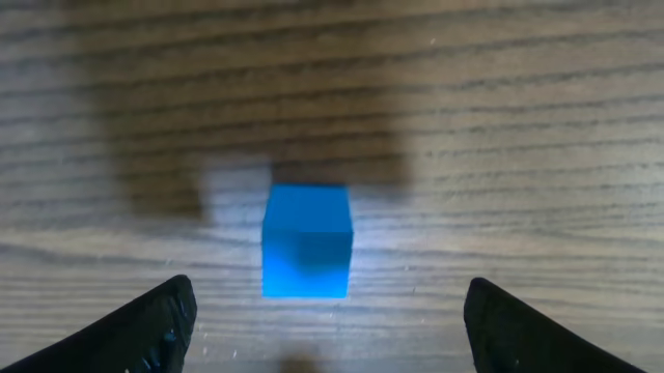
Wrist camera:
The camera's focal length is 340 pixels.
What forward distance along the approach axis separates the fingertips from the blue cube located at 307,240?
About 6 millimetres.

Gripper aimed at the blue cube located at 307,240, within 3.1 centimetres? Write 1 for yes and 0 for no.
1

